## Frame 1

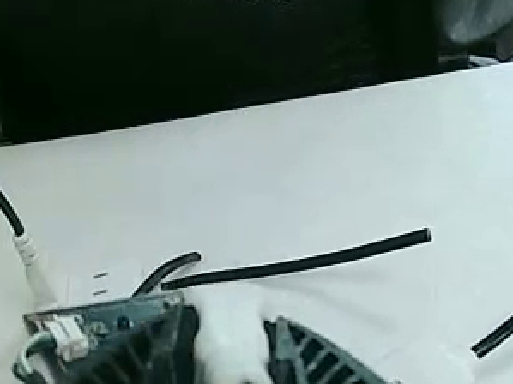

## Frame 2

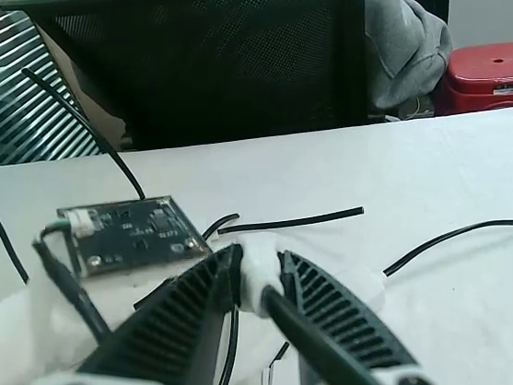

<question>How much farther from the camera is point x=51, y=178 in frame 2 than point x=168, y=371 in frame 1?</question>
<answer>40.3 cm</answer>
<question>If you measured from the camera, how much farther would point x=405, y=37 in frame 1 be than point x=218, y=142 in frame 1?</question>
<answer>Roughly 13.5 cm</answer>
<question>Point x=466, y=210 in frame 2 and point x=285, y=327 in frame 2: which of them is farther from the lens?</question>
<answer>Point x=466, y=210 in frame 2</answer>
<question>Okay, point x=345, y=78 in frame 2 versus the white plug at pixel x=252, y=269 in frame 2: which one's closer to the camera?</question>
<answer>The white plug at pixel x=252, y=269 in frame 2</answer>
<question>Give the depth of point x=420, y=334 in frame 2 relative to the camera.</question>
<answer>Roughly 25.7 cm</answer>
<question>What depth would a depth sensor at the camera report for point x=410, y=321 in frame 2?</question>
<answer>Roughly 26.5 cm</answer>
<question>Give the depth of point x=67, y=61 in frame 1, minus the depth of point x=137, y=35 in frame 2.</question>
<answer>8.9 cm</answer>
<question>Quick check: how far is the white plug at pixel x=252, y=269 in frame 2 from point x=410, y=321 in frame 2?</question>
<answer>Roughly 18.5 cm</answer>
